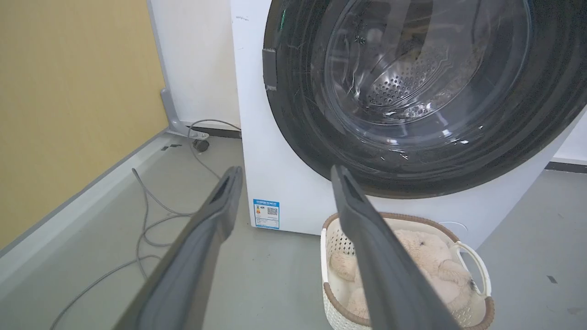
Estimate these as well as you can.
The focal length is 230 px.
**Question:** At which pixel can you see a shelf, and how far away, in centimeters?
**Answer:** I can't find the shelf in this picture.

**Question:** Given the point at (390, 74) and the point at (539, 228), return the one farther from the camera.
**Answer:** the point at (539, 228)

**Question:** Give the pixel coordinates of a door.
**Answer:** (311, 137)

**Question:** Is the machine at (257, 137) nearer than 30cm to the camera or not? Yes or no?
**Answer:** no

